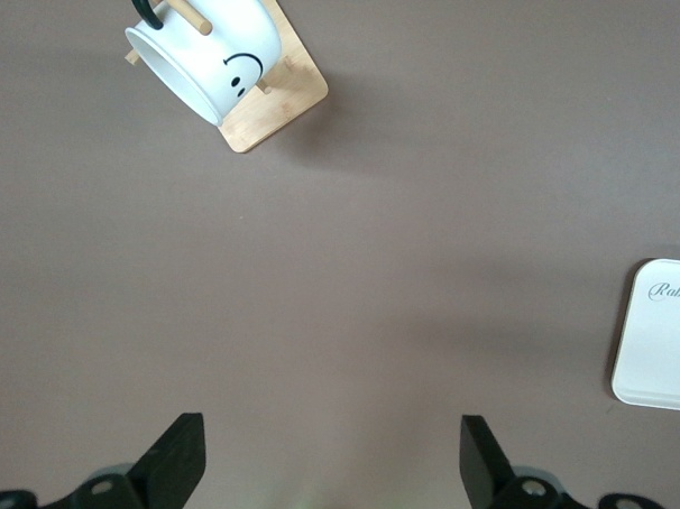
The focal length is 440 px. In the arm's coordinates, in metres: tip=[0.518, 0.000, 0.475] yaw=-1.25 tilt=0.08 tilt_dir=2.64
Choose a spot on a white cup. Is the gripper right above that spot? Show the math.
White cup: pixel (211, 72)
Going straight down, the gripper lands at: (372, 270)
Offset right in the picture ≈ -0.110 m
Offset up in the picture ≈ 0.192 m
Picture right, in the arm's axes = (cos(yaw), sin(yaw)) = (cos(-1.25), sin(-1.25)) = (0.315, -0.949)
Picture up, in the arm's axes = (-sin(yaw), cos(yaw)) = (0.949, 0.315)
Move = offset right × picture right + offset up × picture up = -0.110 × (0.315, -0.949) + 0.192 × (0.949, 0.315) = (0.148, 0.165) m
New position = tip + move = (0.518, 0.000) + (0.148, 0.165) = (0.666, 0.165) m
Distance to move = √(0.148² + 0.165²) = 0.222 m
Lined up (within 0.02 m)? 0.222 ≥ 0.02, so no
